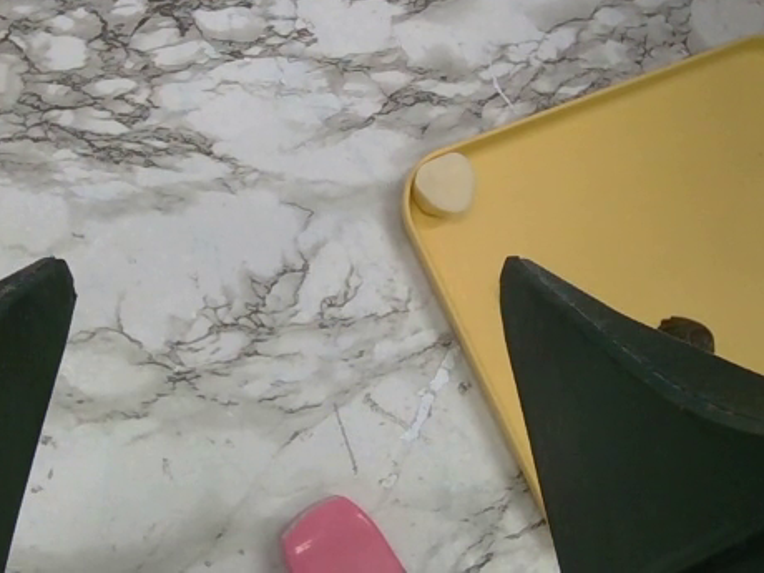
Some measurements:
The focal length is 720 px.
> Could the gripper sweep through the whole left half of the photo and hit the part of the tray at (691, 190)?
No
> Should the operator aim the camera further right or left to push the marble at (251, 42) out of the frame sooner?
Right
